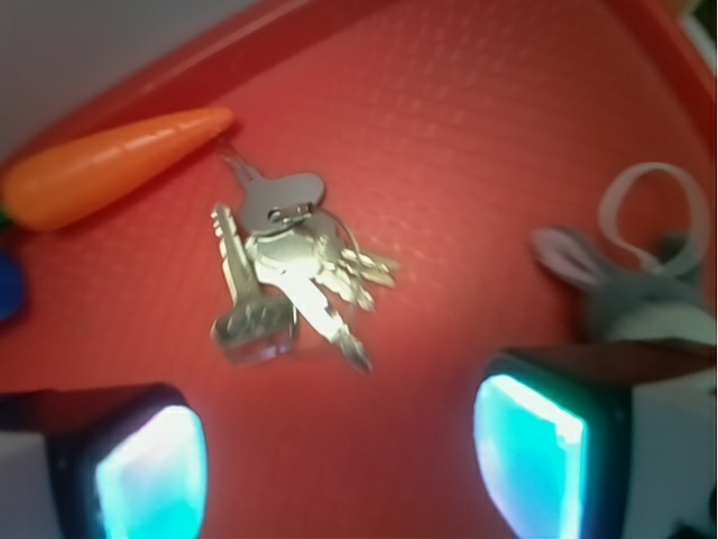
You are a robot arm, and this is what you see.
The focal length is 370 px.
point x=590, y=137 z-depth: 0.125 metres
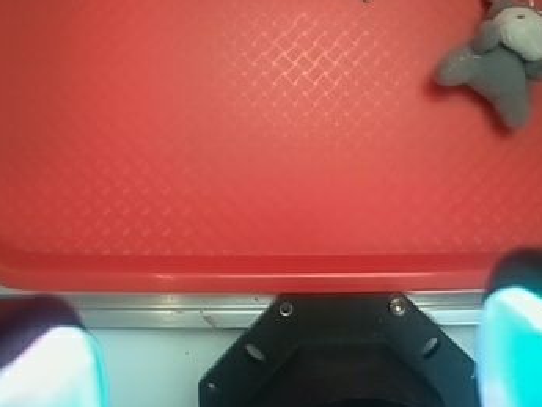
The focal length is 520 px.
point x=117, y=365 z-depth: 0.297 metres
